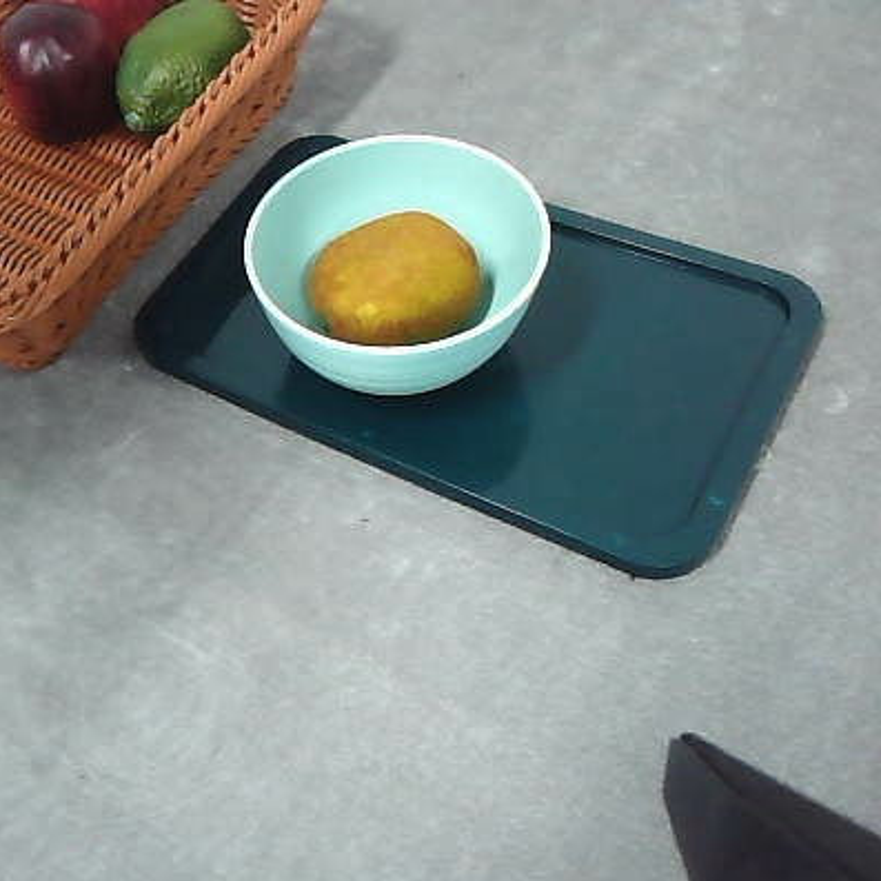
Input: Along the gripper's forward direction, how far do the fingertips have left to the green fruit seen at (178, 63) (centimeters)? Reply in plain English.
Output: Along where the gripper points, the separation between its tips and the green fruit seen at (178, 63) is 41.6 centimetres.
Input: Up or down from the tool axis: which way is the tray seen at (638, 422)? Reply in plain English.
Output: For pointing at the tray seen at (638, 422), the required vertical shift in gripper coordinates is down.
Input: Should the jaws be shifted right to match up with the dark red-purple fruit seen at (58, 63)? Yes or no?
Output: no
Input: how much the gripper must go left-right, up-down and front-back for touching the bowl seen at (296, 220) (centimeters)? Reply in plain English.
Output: The displacement from the fingertips to the bowl in the end-effector frame is 0.1 centimetres to the left, 4.0 centimetres up and 34.5 centimetres forward.
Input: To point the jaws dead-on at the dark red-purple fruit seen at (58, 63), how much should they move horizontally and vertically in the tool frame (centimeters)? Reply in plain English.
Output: Aligning the claw with the dark red-purple fruit seen at (58, 63) in the end effector's frame takes 11.3 centimetres to the left and 10.6 centimetres up.
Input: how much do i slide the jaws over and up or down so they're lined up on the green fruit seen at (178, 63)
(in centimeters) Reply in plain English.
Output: To center the green fruit seen at (178, 63) on the tool axis, the gripper moves 5.6 centimetres to the left and 10.6 centimetres up.
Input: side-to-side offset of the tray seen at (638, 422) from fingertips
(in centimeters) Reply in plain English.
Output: Measured left/right from the fingertips, the tray sits 13.6 centimetres to the right.
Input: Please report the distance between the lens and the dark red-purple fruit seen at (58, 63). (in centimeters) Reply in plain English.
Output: The range from the camera to the dark red-purple fruit seen at (58, 63) is 47.6 centimetres.
